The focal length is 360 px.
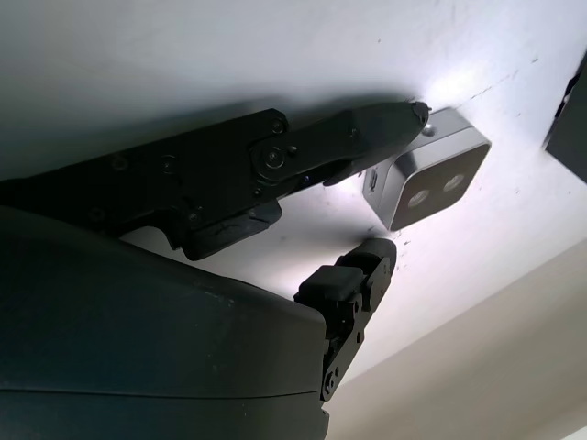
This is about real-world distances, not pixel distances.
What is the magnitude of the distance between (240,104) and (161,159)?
2.9 cm

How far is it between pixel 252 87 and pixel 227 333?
64mm

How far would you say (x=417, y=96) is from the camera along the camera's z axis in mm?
128

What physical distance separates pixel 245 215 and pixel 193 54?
41mm

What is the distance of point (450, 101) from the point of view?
137 mm

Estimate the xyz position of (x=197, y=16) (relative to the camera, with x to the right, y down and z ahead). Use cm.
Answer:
(-2.3, -4.6, 8.1)

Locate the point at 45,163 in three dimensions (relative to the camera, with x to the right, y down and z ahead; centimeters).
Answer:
(-6.1, -1.4, 8.6)

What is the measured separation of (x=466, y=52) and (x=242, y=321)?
0.382 ft

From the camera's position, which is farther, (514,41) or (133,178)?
(514,41)

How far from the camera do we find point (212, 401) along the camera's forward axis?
0.064m

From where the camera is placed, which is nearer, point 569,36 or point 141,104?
point 141,104

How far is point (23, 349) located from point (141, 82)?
0.201 ft

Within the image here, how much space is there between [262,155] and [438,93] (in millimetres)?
80

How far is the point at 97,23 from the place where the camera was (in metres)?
0.074

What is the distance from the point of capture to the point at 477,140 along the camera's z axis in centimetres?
12.7

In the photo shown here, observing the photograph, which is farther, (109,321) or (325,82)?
(325,82)

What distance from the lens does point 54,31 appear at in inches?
2.84

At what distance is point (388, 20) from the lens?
0.101 metres

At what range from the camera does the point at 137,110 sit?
0.282 ft

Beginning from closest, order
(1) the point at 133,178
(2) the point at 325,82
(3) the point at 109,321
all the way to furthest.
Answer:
1. (3) the point at 109,321
2. (1) the point at 133,178
3. (2) the point at 325,82

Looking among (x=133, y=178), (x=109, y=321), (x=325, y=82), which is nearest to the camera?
(x=109, y=321)

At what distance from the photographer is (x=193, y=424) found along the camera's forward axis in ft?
0.201

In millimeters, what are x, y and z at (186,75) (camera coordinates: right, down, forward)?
(-28, -35, 87)
